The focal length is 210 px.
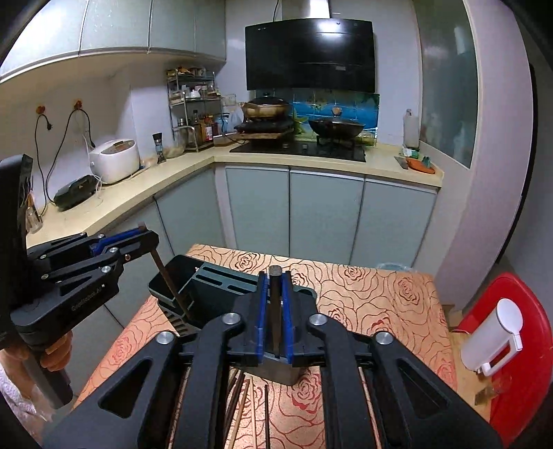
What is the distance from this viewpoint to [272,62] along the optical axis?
3.533 feet

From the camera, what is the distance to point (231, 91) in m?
1.377

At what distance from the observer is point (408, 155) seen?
1066mm

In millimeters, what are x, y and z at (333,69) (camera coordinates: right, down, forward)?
(359, -958, 1000)

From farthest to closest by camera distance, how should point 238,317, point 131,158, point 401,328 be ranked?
point 131,158
point 401,328
point 238,317

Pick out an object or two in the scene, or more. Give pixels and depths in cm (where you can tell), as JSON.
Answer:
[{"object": "dark teal utensil holder", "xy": [221, 282], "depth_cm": 24.7}, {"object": "red chair", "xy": [525, 311]}, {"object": "dark chopstick", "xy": [275, 311]}, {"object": "white kettle", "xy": [494, 338]}]

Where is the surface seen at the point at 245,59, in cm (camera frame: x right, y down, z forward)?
(-19.5, -113.2, 110.8)

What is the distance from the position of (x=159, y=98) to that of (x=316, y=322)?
145.7 cm

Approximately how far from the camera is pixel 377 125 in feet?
3.906

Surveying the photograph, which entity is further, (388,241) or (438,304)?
(388,241)

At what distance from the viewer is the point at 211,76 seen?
4.089ft

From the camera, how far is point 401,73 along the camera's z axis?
3.026ft

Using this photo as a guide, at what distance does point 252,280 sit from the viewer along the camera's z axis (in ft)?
0.812

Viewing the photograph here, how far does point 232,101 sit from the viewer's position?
1414 mm

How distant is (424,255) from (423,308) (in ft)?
2.236

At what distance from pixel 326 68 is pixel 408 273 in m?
1.222

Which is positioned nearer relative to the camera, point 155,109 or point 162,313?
point 162,313

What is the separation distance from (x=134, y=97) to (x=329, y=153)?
3.764ft
